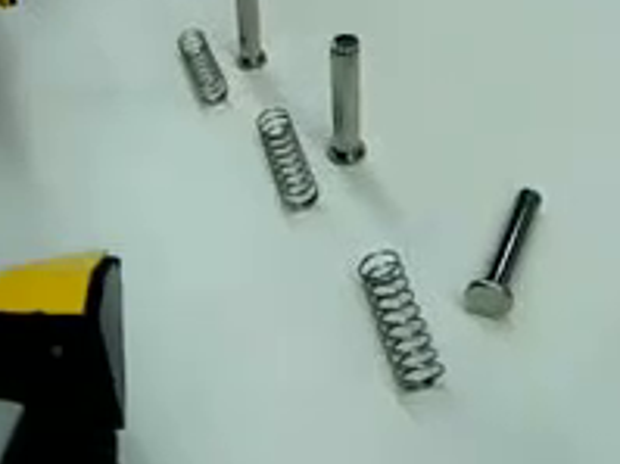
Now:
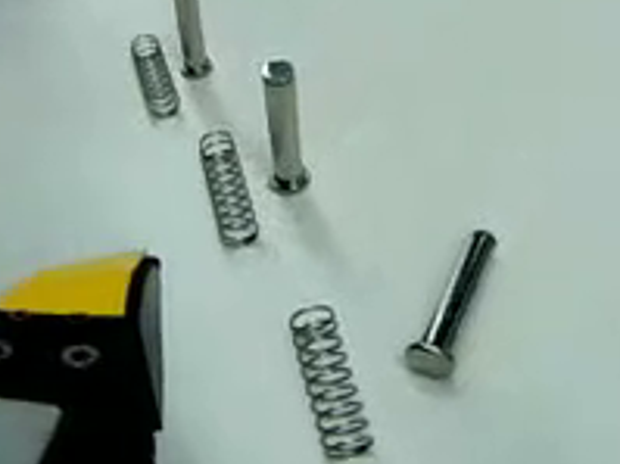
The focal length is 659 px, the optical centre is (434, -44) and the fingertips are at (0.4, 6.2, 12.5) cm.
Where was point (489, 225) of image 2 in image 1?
[533, 185]
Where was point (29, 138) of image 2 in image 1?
[89, 118]
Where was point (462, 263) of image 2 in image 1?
[513, 215]
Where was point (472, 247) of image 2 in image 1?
[520, 203]
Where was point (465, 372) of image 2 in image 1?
[520, 310]
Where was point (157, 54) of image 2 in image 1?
[204, 49]
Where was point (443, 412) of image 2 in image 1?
[501, 349]
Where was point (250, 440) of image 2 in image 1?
[316, 381]
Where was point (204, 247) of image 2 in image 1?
[264, 210]
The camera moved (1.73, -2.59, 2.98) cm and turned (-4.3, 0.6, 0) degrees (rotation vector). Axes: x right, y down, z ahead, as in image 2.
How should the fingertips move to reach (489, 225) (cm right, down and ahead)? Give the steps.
In image 1: (533, 185)
Lens distortion: significant, but it mostly cancels in the depth
Corrected for the turn = (533, 185) rotated by (4.3, -0.6, 0) degrees = (524, 131)
Shift in y = 131 − 225 = -94 px
Pixels from centre = 131 − (-44) = 175 px
Depth = (focal length × move down − pixels from centre × move ahead) / shift = (659 × (-2.59) − 175 × 2.98) / (-94) = (-1706.81 − 521.5) / (-94) = -2228.31 / (-94) = 23.7 cm
Right of the camera ≈ 2.1 cm
Down from the camera ≈ 10.4 cm
From the fingertips = (right, down, depth) − fingertips = (2.1, 10.4, 23.7) − (0.4, 6.2, 12.5) = (1.7, 4.2, 11.2) cm
If I closed now, would that point be between the fingertips? no
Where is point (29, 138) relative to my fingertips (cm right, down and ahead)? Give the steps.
In image 1: (89, 118)
Lens distortion: too large to triangulate
Depth by eye ≈ 25.1 cm
Right of the camera ≈ -18.5 cm
Down from the camera ≈ 8.3 cm
From the fingertips = (right, down, depth) − fingertips = (-18.5, 8.3, 25.1) − (0.4, 6.2, 12.5) = (-18.9, 2.1, 12.6) cm
If I closed now, would that point be between the fingertips? no
